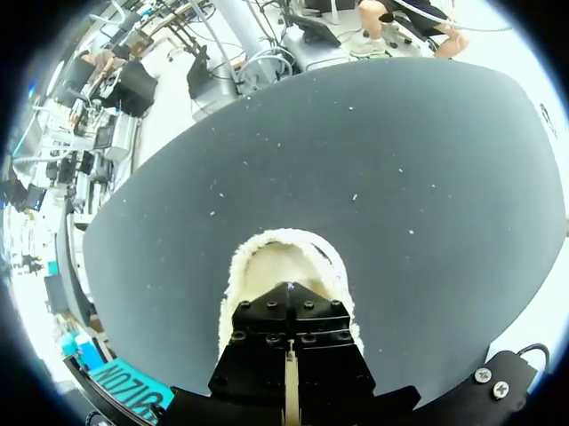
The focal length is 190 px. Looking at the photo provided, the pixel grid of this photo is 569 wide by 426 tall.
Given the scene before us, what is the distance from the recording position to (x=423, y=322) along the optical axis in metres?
0.114

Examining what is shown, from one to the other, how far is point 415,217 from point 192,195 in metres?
0.197

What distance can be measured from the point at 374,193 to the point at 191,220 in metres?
0.163

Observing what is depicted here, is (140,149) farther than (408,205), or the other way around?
(140,149)

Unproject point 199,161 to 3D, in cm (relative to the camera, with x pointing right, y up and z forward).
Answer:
(-8.9, 5.5, 16.5)

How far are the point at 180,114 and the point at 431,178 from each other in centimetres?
161.0

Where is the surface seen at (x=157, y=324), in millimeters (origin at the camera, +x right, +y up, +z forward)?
(-179, -145, 177)

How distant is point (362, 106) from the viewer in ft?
0.438

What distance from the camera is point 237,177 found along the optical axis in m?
0.154

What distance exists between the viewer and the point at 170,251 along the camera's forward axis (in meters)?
0.170

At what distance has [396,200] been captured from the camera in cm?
12.6

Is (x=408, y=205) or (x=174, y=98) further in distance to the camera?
(x=174, y=98)

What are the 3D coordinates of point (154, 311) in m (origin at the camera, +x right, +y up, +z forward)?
(-0.180, -0.125, 0.178)

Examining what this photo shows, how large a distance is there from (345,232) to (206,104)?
87.5 centimetres

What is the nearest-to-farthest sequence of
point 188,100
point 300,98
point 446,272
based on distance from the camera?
1. point 446,272
2. point 300,98
3. point 188,100

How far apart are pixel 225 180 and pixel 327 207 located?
9.0 cm

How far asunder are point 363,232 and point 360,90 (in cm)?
12.9

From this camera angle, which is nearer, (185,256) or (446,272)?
(446,272)

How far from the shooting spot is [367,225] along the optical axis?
0.427 ft

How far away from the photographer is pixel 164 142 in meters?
1.139

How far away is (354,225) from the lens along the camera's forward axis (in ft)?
0.435

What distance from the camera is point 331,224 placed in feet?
0.447

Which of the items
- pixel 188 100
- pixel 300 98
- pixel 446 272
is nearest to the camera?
pixel 446 272
